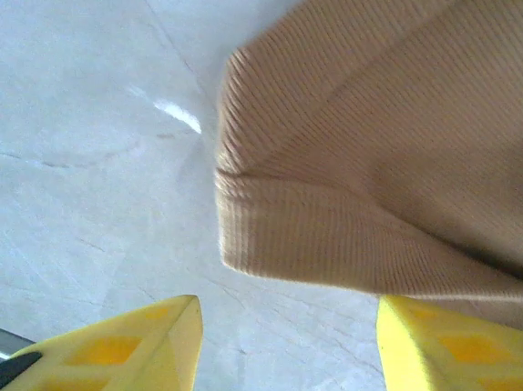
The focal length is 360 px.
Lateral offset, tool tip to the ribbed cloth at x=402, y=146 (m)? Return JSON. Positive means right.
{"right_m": 0.035}
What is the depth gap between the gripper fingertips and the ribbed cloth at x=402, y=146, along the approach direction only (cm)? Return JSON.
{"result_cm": 3.5}
